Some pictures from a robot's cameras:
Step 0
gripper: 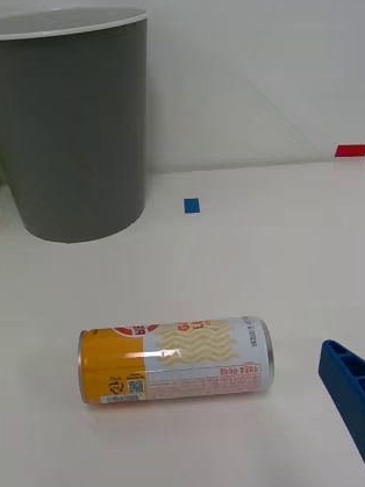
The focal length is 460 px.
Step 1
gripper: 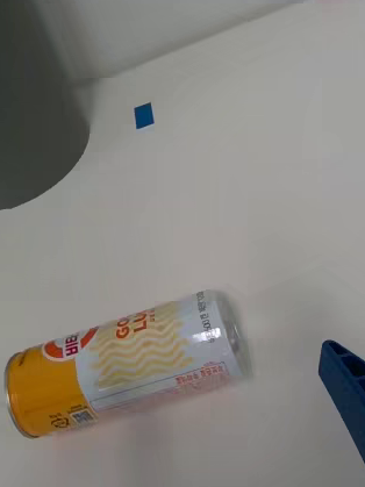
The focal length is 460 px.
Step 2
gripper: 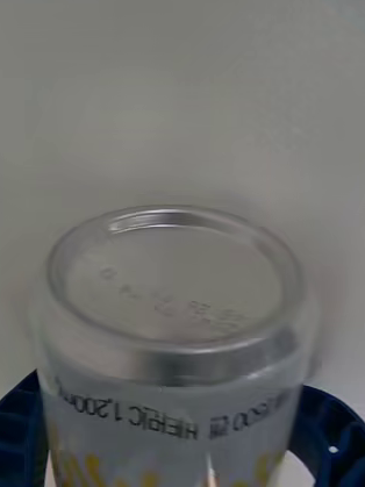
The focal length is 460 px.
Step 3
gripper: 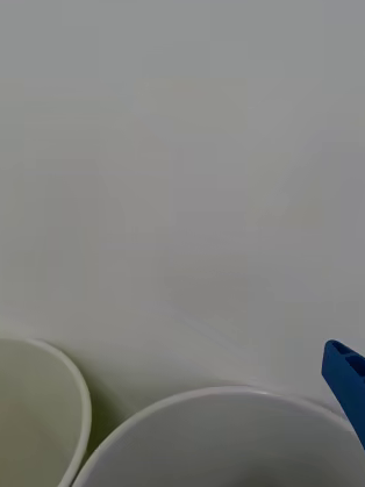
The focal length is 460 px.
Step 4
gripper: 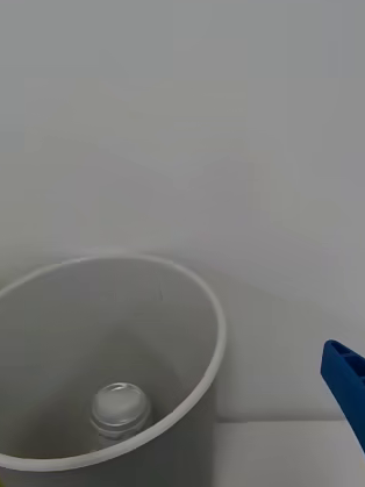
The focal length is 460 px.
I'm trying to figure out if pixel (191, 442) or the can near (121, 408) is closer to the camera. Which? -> pixel (191, 442)
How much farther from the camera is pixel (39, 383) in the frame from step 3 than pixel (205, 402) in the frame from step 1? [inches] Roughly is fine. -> 5 in
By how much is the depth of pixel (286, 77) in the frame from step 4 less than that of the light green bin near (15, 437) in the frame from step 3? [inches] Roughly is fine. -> 4 in
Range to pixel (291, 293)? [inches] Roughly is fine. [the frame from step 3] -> 11 in
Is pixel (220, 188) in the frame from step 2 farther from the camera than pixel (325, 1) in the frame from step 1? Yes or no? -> no
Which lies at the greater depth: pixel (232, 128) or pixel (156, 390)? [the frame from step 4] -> pixel (156, 390)
